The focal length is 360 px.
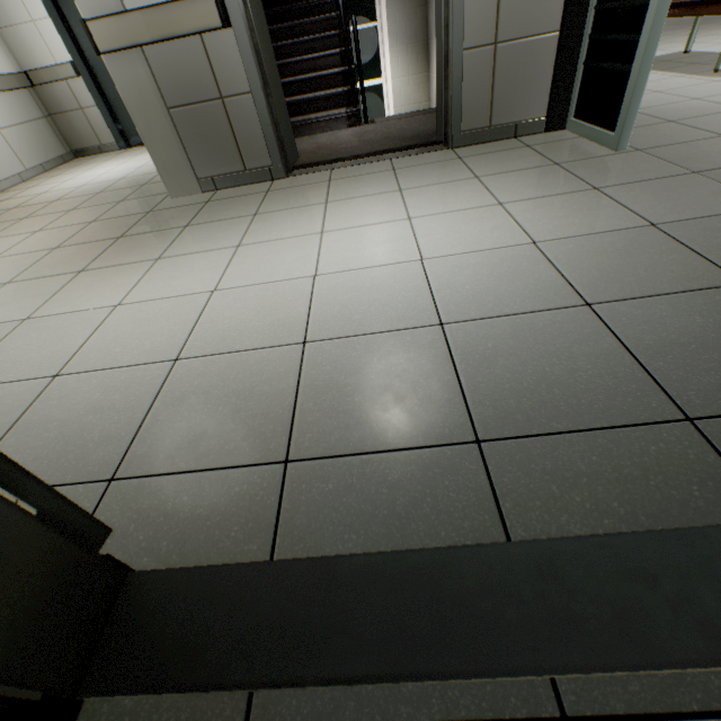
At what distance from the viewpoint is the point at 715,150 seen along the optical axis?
2072mm

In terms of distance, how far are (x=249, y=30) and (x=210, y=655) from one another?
3.43 metres

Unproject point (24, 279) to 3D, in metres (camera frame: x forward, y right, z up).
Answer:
(2.25, -2.10, 0.50)

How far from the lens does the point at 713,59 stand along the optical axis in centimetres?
400

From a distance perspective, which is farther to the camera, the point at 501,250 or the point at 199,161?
the point at 199,161

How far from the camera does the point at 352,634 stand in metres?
0.64

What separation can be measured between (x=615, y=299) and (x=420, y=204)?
1.28 metres

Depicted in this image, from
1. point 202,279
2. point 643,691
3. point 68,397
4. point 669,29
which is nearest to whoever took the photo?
point 643,691

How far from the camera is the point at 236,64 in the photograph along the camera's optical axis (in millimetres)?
2570

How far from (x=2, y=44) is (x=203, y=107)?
16.7 ft

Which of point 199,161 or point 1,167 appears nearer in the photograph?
point 199,161

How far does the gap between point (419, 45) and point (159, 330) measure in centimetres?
861

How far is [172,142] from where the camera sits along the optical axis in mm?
2859

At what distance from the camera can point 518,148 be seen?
2.68 meters

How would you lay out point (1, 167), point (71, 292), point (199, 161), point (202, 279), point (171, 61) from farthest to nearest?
point (1, 167), point (199, 161), point (171, 61), point (71, 292), point (202, 279)

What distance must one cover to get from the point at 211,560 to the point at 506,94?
11.2 ft

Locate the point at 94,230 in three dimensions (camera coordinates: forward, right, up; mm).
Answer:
(2805, -2073, 1012)

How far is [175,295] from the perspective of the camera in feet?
5.81

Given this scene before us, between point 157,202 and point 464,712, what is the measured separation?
3756mm

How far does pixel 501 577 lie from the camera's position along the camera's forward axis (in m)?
0.67

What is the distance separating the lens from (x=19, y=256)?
261 centimetres

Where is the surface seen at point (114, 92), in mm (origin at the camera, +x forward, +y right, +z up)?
(5547, -3787, 4117)

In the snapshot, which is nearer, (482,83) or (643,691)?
(643,691)
